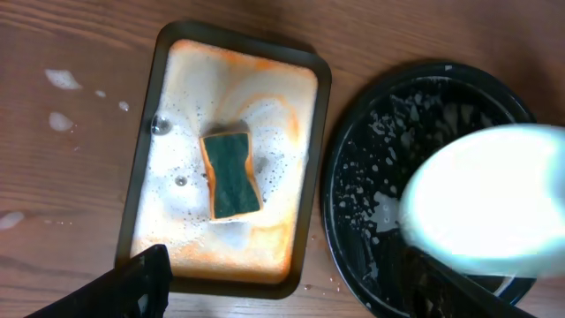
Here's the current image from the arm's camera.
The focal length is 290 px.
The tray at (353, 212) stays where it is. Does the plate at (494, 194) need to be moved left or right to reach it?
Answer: Left.
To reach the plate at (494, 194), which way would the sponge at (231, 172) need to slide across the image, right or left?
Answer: Right.
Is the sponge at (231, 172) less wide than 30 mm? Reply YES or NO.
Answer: NO.
